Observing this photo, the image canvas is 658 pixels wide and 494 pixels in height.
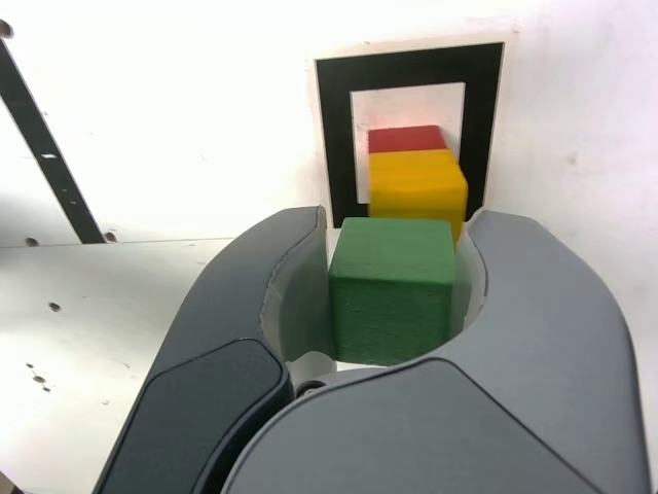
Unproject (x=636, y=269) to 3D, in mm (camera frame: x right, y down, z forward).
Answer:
(214, 15, 273)

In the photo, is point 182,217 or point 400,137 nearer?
point 400,137

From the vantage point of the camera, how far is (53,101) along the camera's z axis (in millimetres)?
237

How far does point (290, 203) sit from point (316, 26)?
105mm

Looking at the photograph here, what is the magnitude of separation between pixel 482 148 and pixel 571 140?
1.93 inches

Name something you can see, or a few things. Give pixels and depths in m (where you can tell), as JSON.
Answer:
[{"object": "red cube", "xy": [406, 139], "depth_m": 0.218}, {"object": "green cube", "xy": [391, 288]}, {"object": "narrow black strip", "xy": [40, 154], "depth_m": 0.257}, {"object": "yellow cube", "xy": [417, 189], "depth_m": 0.169}]

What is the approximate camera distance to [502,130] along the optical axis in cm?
22.8

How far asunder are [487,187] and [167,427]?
233mm

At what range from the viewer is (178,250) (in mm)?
293

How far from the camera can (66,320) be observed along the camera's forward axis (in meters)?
0.345

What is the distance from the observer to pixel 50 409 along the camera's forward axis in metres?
0.429

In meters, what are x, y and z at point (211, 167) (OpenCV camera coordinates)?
(-0.072, -0.051, 0.254)

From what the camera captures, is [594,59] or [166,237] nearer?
[594,59]

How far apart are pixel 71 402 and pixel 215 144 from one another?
349 millimetres

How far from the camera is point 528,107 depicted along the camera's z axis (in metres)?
0.220

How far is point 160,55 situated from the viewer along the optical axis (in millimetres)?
218

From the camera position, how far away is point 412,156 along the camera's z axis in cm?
19.3

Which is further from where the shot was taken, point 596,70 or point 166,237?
point 166,237
